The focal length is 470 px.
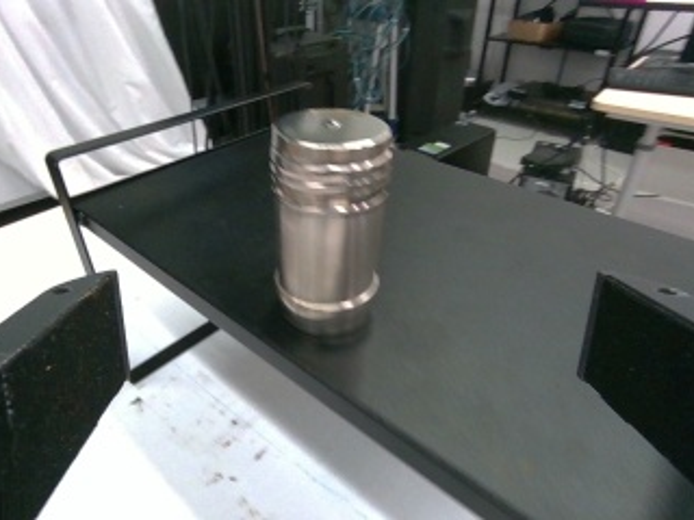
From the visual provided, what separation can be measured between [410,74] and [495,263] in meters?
2.257

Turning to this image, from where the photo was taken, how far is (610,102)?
3.539 feet

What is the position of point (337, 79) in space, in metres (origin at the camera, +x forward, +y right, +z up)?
(1.983, -0.044, 0.763)

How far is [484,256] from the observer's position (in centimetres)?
24.1

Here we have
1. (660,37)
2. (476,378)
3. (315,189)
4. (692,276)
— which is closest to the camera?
(315,189)

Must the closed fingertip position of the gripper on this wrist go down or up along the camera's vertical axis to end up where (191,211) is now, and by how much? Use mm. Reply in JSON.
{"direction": "up", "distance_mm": 35}

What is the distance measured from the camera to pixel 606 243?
25.4cm

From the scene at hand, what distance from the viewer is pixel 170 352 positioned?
14.59 inches

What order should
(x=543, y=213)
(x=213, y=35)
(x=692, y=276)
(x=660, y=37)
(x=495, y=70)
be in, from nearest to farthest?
(x=692, y=276) → (x=543, y=213) → (x=213, y=35) → (x=660, y=37) → (x=495, y=70)

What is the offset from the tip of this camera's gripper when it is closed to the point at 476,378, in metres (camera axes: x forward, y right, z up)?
(0.062, 0.047, -0.037)

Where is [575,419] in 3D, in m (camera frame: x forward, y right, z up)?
(0.163, 0.075, -0.053)

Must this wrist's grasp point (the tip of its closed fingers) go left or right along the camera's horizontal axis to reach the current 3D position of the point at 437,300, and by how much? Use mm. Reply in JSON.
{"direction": "right", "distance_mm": 40}

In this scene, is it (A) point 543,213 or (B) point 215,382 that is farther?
(B) point 215,382

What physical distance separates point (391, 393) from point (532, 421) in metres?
0.047

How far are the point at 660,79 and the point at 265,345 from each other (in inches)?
53.14

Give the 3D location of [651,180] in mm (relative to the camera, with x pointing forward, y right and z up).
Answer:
(1451, 888, 233)

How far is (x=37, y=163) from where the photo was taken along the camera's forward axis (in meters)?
1.513

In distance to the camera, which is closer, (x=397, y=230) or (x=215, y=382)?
(x=397, y=230)

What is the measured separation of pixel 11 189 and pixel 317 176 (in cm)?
190.4

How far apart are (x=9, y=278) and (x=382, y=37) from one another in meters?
2.033

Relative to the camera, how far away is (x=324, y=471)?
0.974ft

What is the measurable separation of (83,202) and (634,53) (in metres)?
2.955

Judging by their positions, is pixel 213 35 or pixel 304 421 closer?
pixel 304 421

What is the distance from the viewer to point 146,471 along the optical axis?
289 mm

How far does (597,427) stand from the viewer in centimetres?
16.0

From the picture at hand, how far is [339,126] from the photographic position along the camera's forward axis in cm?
15.9

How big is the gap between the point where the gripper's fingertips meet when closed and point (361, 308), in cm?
7.8
